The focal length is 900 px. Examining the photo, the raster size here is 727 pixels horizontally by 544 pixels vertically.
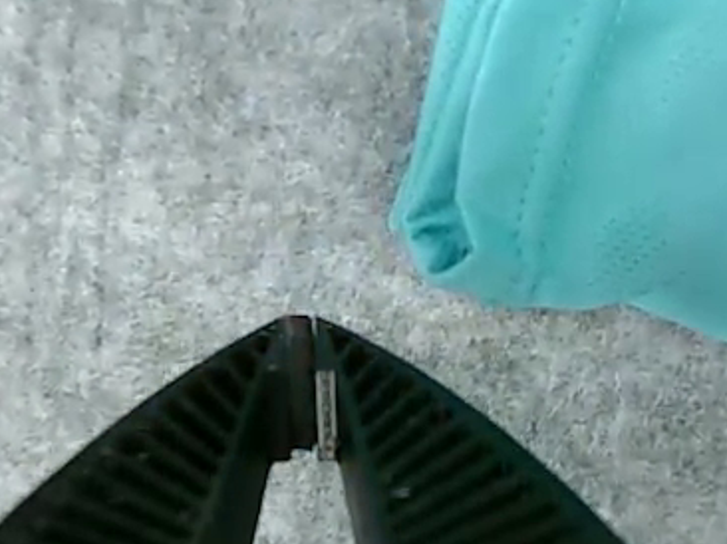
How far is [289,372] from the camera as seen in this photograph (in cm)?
11.9

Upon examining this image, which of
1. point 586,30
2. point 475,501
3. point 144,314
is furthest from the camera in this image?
point 144,314

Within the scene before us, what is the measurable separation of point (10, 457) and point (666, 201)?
0.403 feet

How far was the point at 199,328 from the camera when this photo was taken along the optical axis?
15.6cm

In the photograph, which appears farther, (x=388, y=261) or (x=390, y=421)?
(x=388, y=261)

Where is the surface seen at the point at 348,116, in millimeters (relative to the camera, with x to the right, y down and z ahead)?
(-2, -24, 140)

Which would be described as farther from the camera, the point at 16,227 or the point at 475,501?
the point at 16,227

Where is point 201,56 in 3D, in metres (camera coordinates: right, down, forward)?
(-0.025, -0.033, 0.137)

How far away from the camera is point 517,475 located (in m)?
0.10

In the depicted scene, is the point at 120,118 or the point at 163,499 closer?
the point at 163,499

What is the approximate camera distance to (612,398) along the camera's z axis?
160 millimetres

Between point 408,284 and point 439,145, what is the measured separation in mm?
26

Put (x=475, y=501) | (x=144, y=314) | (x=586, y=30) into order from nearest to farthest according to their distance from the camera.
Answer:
(x=475, y=501)
(x=586, y=30)
(x=144, y=314)

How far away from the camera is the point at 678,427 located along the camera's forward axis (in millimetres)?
163

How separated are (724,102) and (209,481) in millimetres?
93

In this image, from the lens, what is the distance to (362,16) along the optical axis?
5.28 inches

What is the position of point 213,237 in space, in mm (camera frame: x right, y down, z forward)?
(-25, -6, 149)

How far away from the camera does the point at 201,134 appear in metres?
0.14

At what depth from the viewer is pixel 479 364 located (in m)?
0.16

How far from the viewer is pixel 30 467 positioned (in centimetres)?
16.9

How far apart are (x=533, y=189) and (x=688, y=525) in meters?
0.07

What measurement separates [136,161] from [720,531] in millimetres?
123

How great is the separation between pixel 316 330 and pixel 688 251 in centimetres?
6.3
